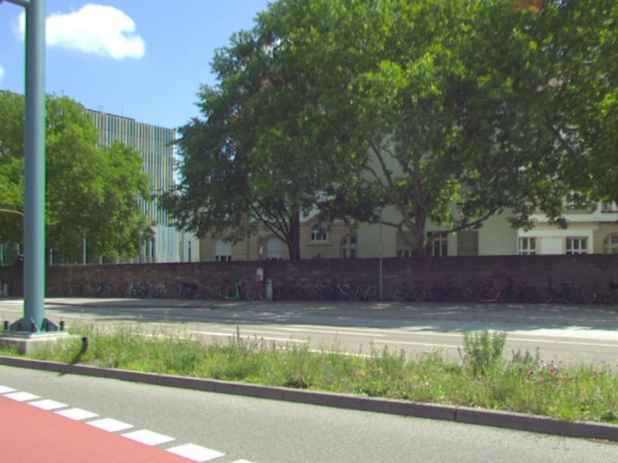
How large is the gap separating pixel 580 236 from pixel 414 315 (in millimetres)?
37298

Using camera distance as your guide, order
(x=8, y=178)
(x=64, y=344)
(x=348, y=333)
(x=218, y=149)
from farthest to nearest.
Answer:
(x=8, y=178)
(x=218, y=149)
(x=348, y=333)
(x=64, y=344)

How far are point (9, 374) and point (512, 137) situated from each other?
1877 centimetres

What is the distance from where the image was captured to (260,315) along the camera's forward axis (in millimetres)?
29021

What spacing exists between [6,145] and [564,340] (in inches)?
2105

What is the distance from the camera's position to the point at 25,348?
1056 centimetres

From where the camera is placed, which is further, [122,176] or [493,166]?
[122,176]

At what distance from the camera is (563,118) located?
86.5 ft

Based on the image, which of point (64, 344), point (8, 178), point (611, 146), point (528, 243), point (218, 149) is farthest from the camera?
point (528, 243)

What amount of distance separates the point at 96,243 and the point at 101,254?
39.8 inches

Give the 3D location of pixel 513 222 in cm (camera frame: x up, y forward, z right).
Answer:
(49, 3630, 1180)

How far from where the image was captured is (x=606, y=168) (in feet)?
75.1

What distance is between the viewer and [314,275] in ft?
115

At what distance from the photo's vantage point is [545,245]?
2193 inches

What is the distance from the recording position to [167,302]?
39965 mm

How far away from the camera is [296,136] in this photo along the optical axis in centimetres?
3252

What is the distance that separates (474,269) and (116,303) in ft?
72.3

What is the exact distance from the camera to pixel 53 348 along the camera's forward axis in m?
10.8

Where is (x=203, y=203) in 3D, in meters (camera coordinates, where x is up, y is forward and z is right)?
(1.56, 38.40, -6.12)

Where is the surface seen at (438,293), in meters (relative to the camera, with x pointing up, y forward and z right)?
(-2.93, 30.83, 6.33)

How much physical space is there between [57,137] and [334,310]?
112 ft

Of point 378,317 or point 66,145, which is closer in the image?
point 378,317

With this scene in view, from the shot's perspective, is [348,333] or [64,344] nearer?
[64,344]
